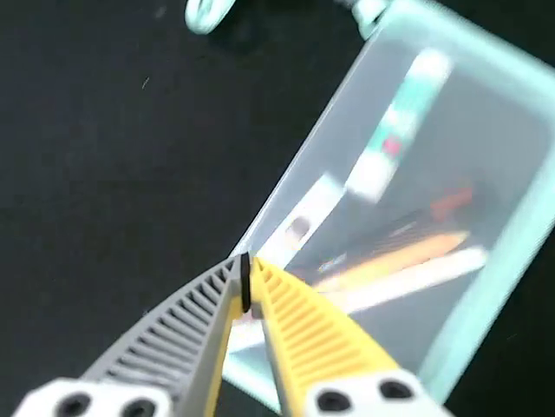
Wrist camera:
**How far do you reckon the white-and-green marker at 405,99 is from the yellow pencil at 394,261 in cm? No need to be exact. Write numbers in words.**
nine centimetres

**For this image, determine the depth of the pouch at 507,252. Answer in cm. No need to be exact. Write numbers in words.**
twenty centimetres

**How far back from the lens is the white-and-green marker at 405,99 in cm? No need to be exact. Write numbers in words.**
twenty-one centimetres

